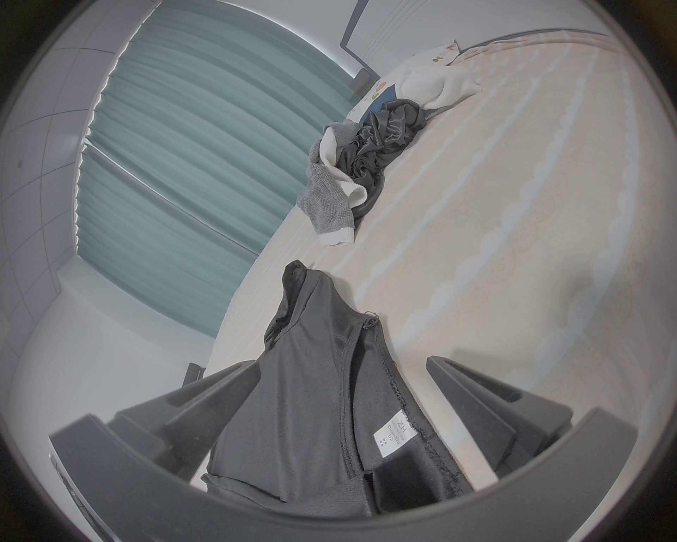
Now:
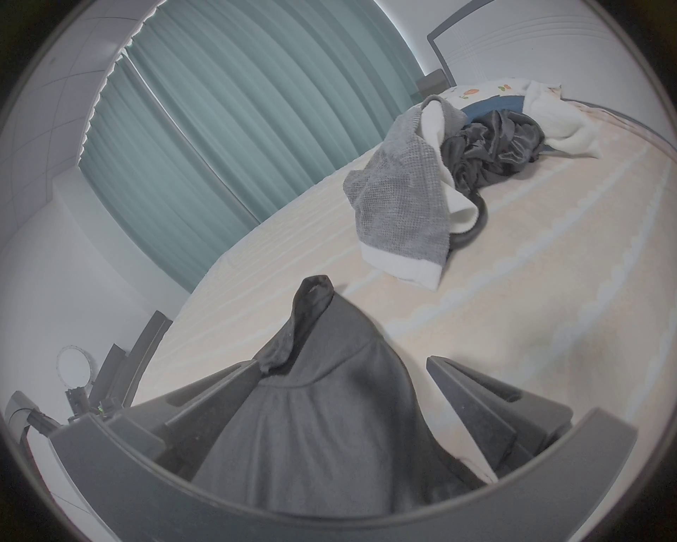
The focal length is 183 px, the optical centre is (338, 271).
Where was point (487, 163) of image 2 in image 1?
[380, 150]
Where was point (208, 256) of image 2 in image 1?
[223, 299]
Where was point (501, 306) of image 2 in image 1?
[381, 233]
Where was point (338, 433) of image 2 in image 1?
[312, 333]
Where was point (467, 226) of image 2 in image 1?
[364, 199]
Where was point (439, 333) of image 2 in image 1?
[353, 261]
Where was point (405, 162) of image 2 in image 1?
[314, 180]
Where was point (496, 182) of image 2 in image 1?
[394, 158]
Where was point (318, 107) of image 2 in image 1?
[275, 141]
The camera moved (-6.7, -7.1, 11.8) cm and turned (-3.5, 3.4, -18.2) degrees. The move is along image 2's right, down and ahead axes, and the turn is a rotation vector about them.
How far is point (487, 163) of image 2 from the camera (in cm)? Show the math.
Match in image 1: (380, 150)
Lens distortion: too large to triangulate
Estimated depth ≈ 18.2 cm
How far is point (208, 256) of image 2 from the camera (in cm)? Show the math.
Match in image 1: (223, 299)
Lens distortion: too large to triangulate
Estimated depth ≈ 173.7 cm
